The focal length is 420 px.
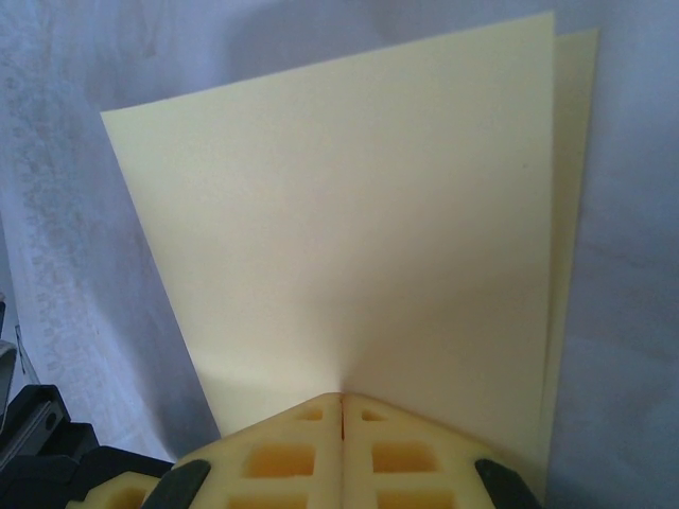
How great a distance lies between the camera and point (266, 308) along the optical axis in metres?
0.108

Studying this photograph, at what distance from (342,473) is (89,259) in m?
0.233

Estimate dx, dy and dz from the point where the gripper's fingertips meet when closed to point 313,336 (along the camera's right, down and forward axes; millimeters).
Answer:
(-7, -17, 3)

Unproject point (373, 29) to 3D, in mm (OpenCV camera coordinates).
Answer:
(6, -41, 74)

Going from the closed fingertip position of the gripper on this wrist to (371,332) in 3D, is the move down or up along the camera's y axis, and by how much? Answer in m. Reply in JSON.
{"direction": "up", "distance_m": 0.021}

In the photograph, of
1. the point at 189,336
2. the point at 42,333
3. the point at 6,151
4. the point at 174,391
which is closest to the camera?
the point at 189,336

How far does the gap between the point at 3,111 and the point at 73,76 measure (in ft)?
0.805

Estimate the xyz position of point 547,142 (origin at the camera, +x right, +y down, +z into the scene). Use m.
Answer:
(0.027, -0.015, 0.054)

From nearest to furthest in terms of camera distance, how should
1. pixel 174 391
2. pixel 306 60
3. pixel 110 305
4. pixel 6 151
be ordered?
pixel 306 60 < pixel 174 391 < pixel 110 305 < pixel 6 151

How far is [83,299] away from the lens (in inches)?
10.66

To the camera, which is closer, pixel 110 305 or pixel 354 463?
pixel 354 463

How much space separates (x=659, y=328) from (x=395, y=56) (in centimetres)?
5.3

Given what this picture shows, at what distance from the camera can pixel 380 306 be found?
0.079 m

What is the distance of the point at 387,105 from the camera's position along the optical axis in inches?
2.63

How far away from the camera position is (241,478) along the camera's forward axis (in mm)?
60

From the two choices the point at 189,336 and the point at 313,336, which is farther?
the point at 189,336

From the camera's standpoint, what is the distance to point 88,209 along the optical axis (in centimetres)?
22.5

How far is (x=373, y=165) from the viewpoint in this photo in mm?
71

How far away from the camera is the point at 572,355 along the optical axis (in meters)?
0.059

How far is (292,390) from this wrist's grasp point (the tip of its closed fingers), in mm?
20

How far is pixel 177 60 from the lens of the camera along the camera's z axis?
12.7cm

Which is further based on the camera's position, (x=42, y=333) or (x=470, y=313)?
(x=42, y=333)

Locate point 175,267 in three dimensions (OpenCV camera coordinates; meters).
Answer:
(-0.058, 0.003, 0.148)

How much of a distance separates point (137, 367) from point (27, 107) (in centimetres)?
22.5

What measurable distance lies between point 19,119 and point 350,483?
0.396 m

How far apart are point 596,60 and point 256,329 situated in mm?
95

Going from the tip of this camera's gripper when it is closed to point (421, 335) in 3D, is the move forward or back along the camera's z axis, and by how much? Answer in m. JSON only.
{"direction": "back", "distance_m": 0.019}
